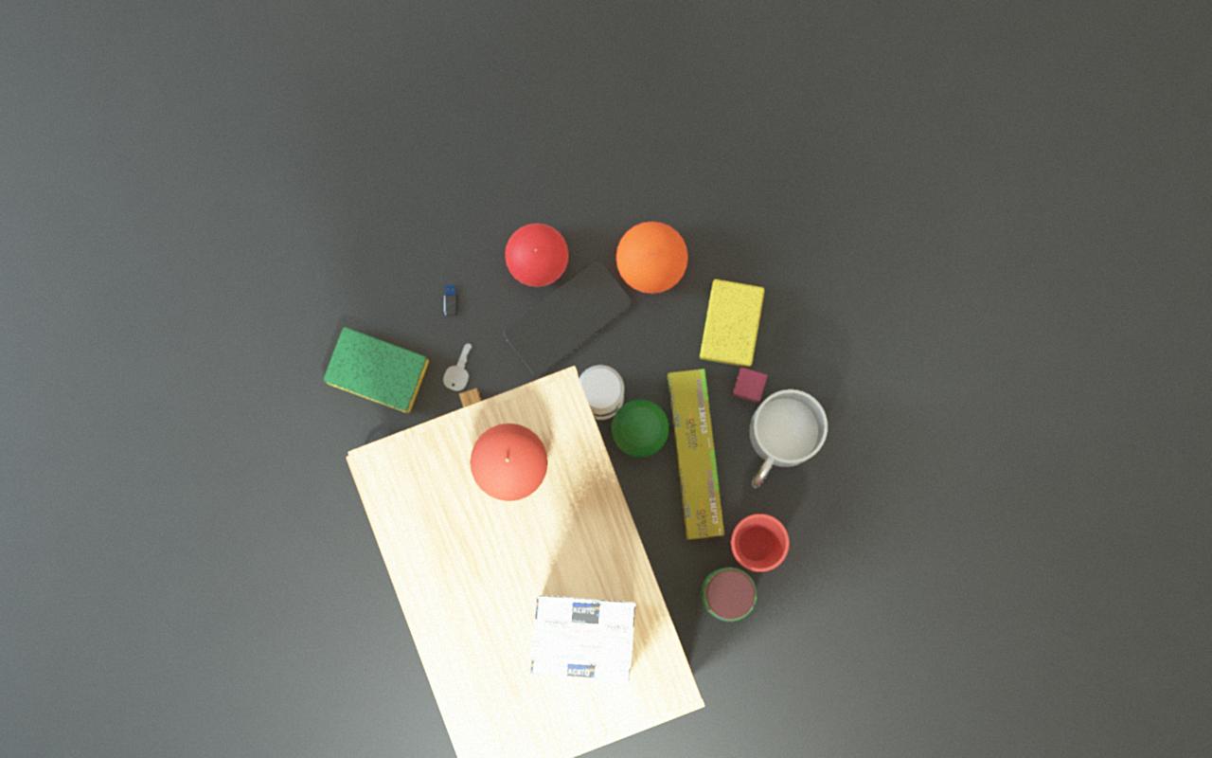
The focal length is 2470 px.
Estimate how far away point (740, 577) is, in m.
2.798
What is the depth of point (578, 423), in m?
2.325
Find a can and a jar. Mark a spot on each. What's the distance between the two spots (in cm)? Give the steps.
Can: at (602, 390), depth ≈ 278.7 cm
Jar: at (728, 594), depth ≈ 279.6 cm
Difference in the image plane ≈ 27.1 cm
Depth difference = 279.6 - 278.7 = 0.9 cm
Distance = √(difference in the image plane² + depth difference²) = √(27.1² + 0.9²) = 27.1 cm
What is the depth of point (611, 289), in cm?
292.3
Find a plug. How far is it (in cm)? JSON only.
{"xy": [450, 300], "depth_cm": 292.3}
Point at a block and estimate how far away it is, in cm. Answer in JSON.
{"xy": [749, 385], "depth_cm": 289.0}
